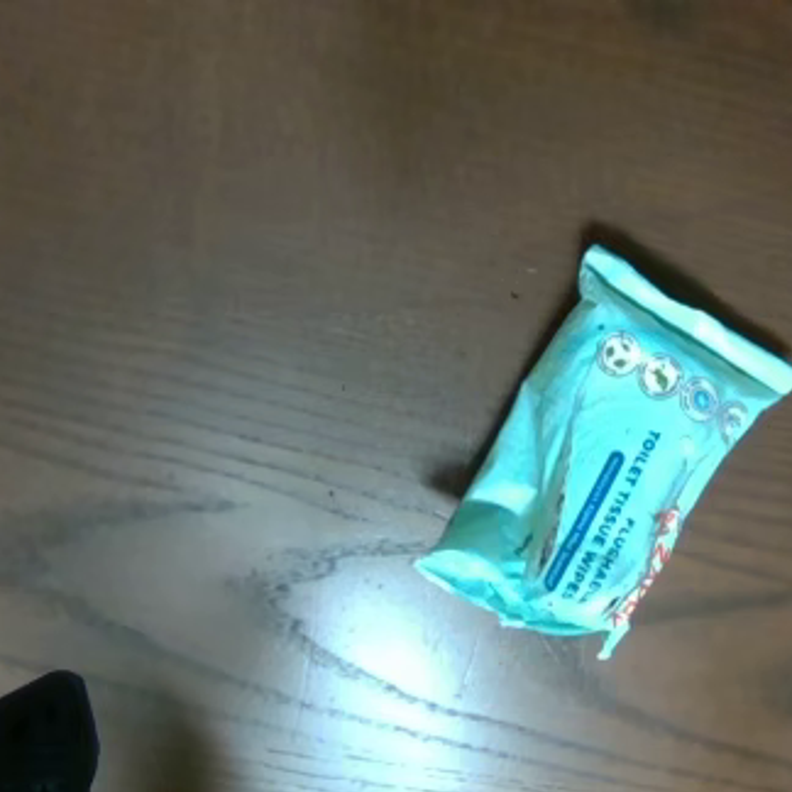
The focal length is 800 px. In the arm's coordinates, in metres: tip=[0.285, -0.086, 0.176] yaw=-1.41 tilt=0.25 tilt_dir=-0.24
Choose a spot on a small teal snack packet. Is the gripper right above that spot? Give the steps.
Small teal snack packet: pixel (646, 392)
Where the gripper would land: (412, 416)
Error right in the picture ≈ 0.071 m
Error up in the picture ≈ 0.014 m
Picture right, in the arm's axes = (cos(yaw), sin(yaw)) = (cos(-1.41), sin(-1.41)) = (0.160, -0.987)
Picture up, in the arm's axes = (-sin(yaw), cos(yaw)) = (0.987, 0.160)
Move = error right · picture right + error up · picture up = 0.071 · (0.160, -0.987) + 0.014 · (0.987, 0.160) = (0.025, -0.068) m
Target = tip + move = (0.285, -0.086) + (0.025, -0.068) = (0.310, -0.154) m
Length of the move = √(0.025² + (-0.068)²) = 0.072 m
Lined up (within 0.02 m)? 0.072 ≥ 0.02, so no
